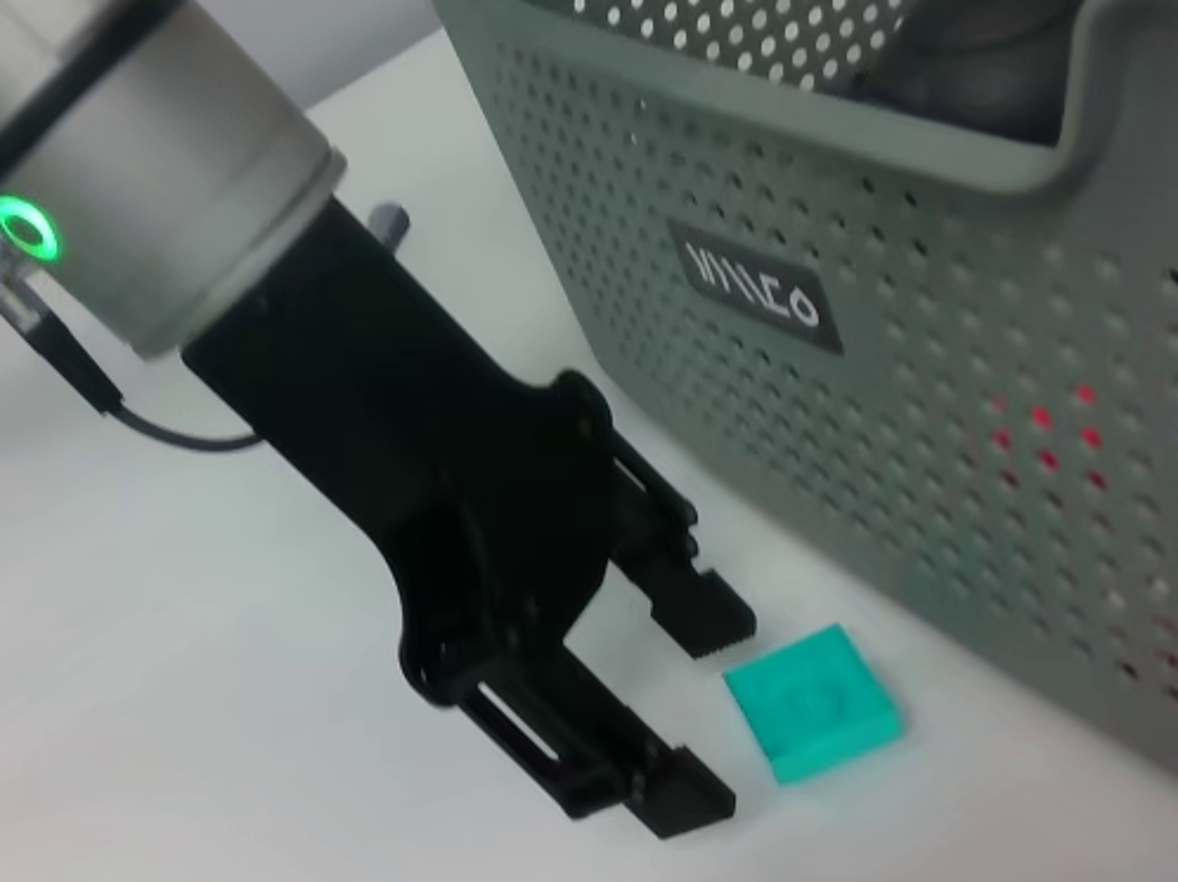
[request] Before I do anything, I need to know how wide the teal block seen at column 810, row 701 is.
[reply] 3.1 centimetres.
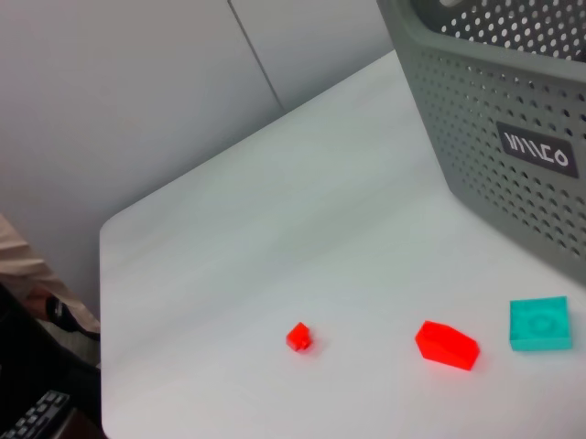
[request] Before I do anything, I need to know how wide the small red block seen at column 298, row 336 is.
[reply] 1.8 centimetres.
